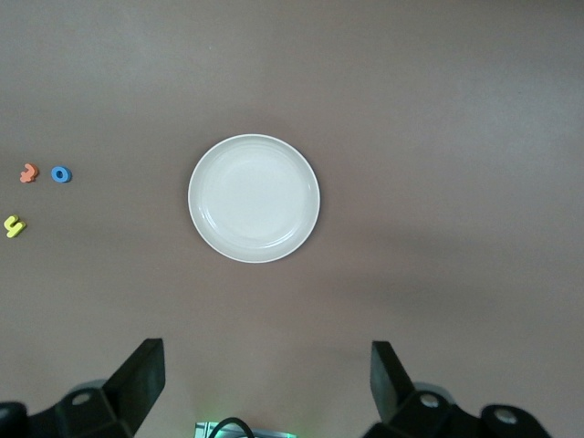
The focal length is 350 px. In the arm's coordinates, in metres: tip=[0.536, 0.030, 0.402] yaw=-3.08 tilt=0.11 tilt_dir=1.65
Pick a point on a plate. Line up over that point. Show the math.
Plate: at (254, 195)
Where the gripper would land: (284, 200)
Gap right in the image ≈ -0.047 m
Gap up in the image ≈ 0.009 m
Image right, in the arm's axes = (cos(yaw), sin(yaw)) = (cos(-3.08), sin(-3.08)) = (-0.998, -0.062)
Image up, in the arm's axes = (-sin(yaw), cos(yaw)) = (0.062, -0.998)
Move = gap right × image right + gap up × image up = -0.047 × (-0.998, -0.062) + 0.009 × (0.062, -0.998) = (0.047, -0.006) m
New position = tip + move = (0.536, 0.030) + (0.047, -0.006) = (0.583, 0.024) m
Distance to move = √(0.047² + (-0.006)²) = 0.047 m
Lined up before the move (within 0.02 m)? 0.047 ≥ 0.02, so no
